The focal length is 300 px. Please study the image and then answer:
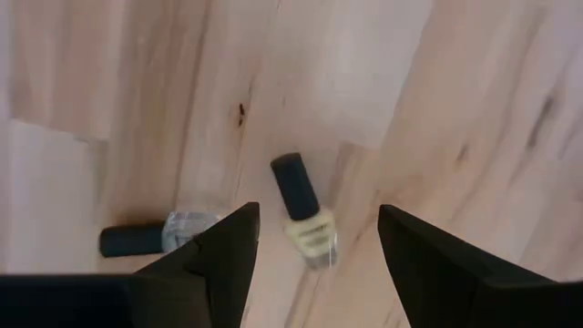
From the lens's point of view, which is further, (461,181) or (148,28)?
(461,181)

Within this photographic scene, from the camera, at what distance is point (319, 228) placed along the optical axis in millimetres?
154

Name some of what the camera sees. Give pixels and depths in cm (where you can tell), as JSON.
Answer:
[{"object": "clear bottle", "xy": [149, 238]}, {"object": "pale yellow nail polish bottle", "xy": [305, 214], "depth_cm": 14.9}]

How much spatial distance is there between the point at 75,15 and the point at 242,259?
0.427ft

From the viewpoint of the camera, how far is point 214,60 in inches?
5.46

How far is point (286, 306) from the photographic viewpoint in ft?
0.605

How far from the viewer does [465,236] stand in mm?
180

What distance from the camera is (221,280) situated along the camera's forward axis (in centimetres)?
6.7

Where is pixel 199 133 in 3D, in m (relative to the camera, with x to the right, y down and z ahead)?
(-0.046, -0.016, 0.149)

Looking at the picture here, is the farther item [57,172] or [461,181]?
[461,181]

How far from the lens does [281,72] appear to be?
144 mm

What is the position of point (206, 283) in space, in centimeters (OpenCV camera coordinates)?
(-1.7, 2.3, 5.8)

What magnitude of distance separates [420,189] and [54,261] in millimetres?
209

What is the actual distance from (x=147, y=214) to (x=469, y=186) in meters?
0.182

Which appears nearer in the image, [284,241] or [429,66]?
[429,66]

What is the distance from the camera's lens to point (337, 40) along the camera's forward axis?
142 millimetres

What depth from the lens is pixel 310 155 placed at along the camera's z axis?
15.7 centimetres
